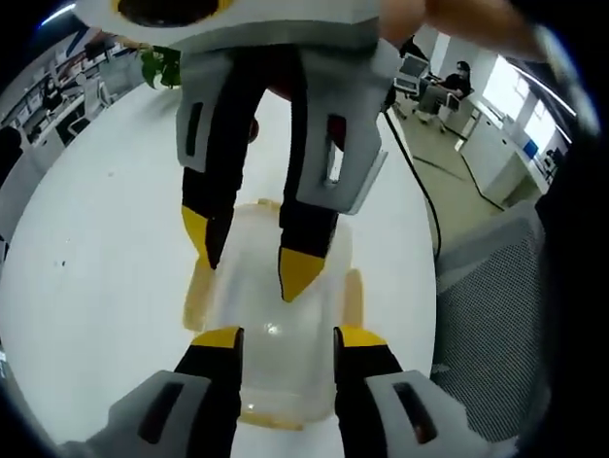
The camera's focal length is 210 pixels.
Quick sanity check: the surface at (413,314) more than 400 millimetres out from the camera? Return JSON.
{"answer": false}
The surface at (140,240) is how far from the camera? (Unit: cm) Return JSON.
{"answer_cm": 21.5}
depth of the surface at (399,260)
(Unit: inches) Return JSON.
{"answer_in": 9.8}
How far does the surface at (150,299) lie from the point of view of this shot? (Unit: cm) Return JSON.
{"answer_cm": 18.0}
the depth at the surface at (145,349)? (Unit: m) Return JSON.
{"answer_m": 0.148}
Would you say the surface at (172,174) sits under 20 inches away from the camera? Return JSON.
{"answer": true}
